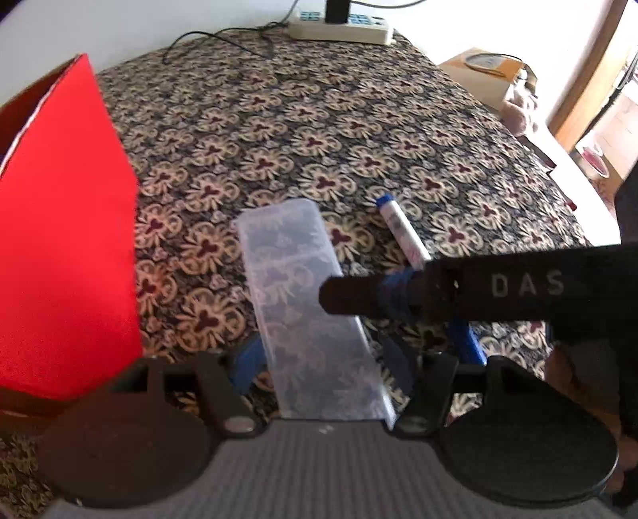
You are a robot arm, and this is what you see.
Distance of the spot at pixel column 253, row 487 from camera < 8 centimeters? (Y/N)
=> Y
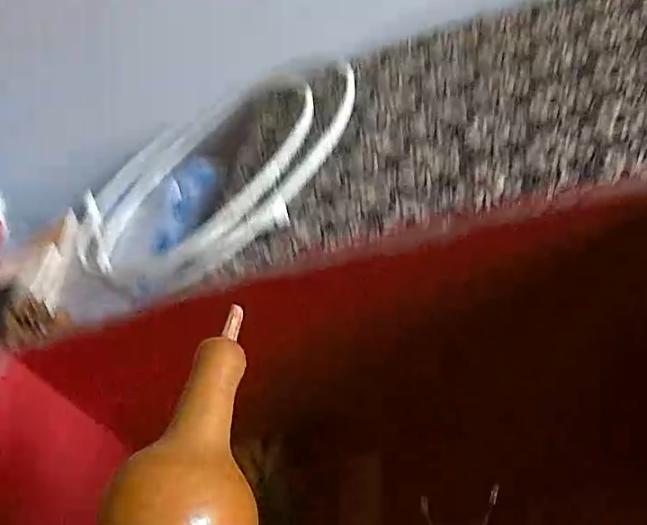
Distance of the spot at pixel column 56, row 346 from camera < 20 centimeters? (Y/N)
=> N
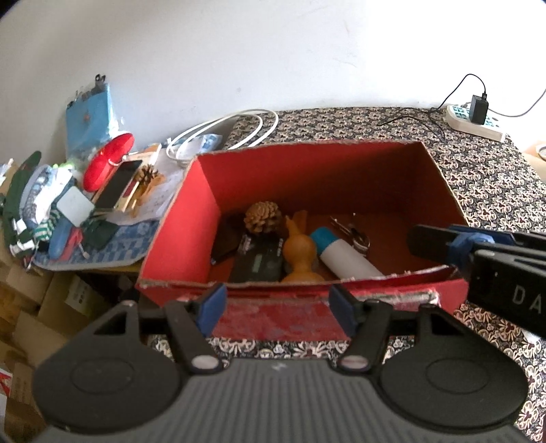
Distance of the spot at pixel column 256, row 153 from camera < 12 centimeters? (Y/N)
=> N
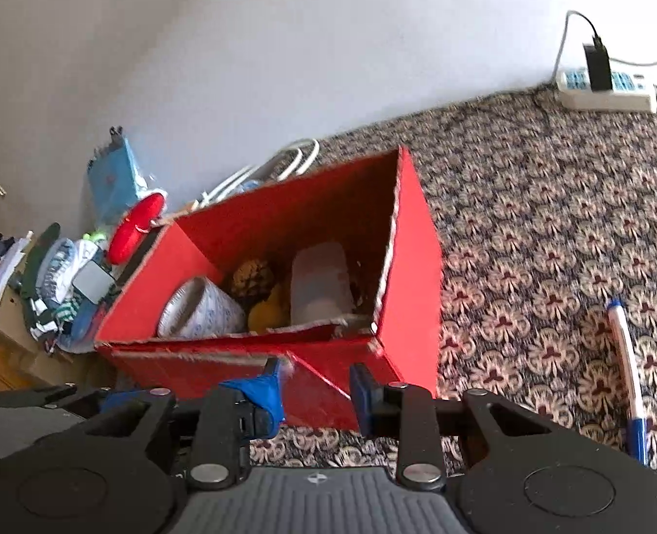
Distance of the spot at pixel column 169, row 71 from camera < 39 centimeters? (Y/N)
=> N
